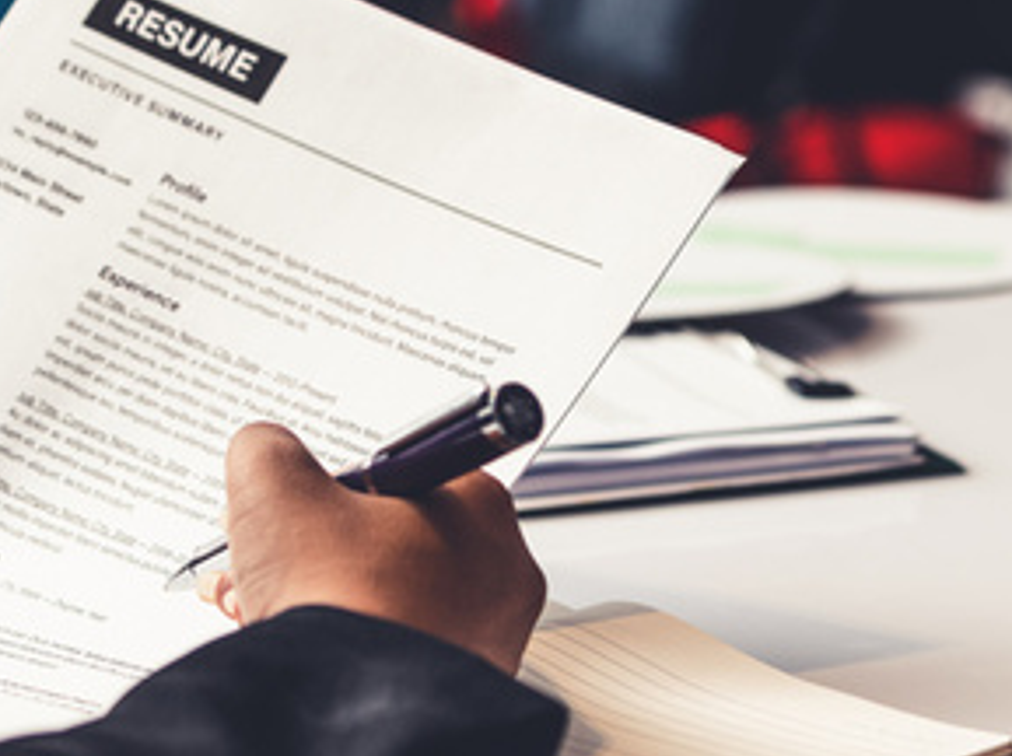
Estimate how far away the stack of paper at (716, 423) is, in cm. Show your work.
Opposite edges: (514, 485), (919, 438)
True span ≈ 17.6 cm
Apparent span = √((919 − 514)² + (485 − 438)²) = 408 px
Focal length ≈ 2290 px
Distance from the camera = focal length × true span ÷ apparent span = 2290 × 17.6 ÷ 408 = 98.8 cm
